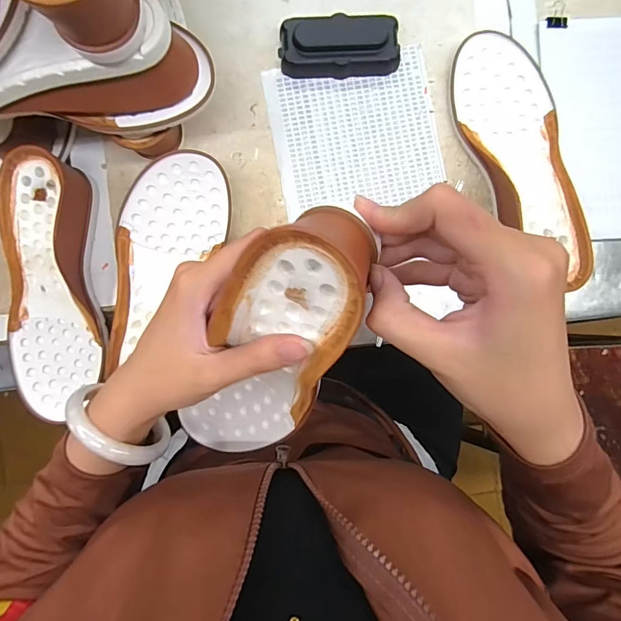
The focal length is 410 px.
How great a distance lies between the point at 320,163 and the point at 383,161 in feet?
0.198

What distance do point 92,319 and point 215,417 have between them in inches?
5.89

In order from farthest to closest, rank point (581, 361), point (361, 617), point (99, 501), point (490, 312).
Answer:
1. point (581, 361)
2. point (99, 501)
3. point (361, 617)
4. point (490, 312)

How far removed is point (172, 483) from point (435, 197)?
22.7 cm

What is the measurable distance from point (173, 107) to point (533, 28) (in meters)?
0.349

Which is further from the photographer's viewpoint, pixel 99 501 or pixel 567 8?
pixel 567 8

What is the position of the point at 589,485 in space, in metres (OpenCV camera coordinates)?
(0.151, 0.093, 0.225)

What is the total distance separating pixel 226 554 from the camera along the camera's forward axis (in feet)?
0.670

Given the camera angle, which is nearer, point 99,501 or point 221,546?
point 221,546

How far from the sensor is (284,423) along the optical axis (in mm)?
300

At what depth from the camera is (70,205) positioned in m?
0.332

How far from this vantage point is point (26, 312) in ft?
1.249

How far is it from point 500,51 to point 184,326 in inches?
14.72

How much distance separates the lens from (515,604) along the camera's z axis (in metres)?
0.193

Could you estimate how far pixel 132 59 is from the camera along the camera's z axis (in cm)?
24.0

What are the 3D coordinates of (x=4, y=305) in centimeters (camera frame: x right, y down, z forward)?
(-29.2, -0.7, 39.3)

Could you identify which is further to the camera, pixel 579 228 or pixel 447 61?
pixel 447 61

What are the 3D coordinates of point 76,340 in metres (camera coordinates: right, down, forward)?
(-0.218, 0.026, 0.384)

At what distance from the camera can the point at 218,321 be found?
202 mm

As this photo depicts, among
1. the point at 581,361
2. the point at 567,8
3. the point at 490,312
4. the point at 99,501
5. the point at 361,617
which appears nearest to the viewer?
the point at 490,312

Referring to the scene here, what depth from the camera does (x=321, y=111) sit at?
0.371m

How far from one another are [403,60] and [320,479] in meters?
0.370

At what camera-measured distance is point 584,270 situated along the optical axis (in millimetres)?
324
